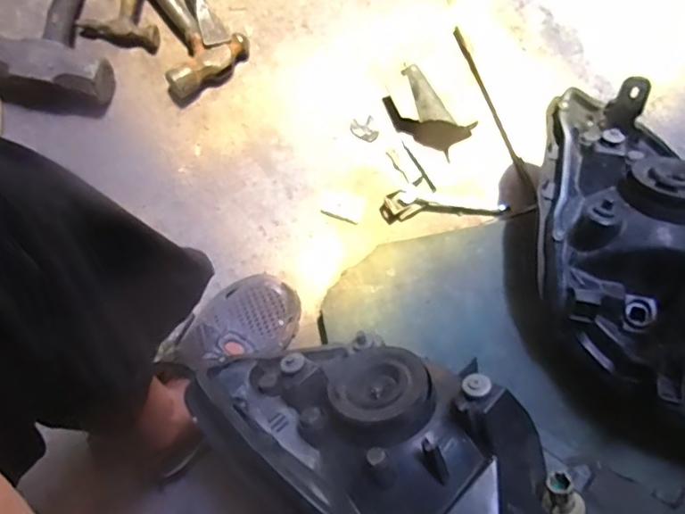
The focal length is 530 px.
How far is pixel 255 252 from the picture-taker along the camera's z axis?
27.29 inches

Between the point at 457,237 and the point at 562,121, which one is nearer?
the point at 562,121

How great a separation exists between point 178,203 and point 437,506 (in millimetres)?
492

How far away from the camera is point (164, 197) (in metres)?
0.705

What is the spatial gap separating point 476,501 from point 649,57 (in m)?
0.706

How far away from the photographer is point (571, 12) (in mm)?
798

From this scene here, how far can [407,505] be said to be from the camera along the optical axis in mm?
411

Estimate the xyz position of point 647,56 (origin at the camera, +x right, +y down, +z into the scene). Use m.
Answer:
(0.451, -0.296, 0.787)

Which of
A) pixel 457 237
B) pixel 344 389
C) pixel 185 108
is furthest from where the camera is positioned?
pixel 185 108

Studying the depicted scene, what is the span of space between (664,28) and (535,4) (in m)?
0.199

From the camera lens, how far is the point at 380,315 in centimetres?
63.8

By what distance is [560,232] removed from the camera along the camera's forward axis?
56.7 centimetres

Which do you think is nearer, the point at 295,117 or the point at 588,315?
the point at 588,315

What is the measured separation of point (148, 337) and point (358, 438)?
19.6 centimetres

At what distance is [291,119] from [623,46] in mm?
502

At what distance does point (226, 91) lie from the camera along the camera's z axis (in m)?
0.744

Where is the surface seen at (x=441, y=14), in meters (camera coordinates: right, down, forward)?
(0.144, -0.353, 0.777)

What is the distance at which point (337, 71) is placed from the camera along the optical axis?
75.9 centimetres

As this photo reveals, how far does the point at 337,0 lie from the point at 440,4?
0.151 meters

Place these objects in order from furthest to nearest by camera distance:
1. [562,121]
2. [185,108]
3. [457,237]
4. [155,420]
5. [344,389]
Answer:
[185,108], [457,237], [562,121], [155,420], [344,389]

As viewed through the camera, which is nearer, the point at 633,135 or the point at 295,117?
the point at 633,135

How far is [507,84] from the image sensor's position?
0.764 m

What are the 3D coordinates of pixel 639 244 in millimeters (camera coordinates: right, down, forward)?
(298, -12, 535)
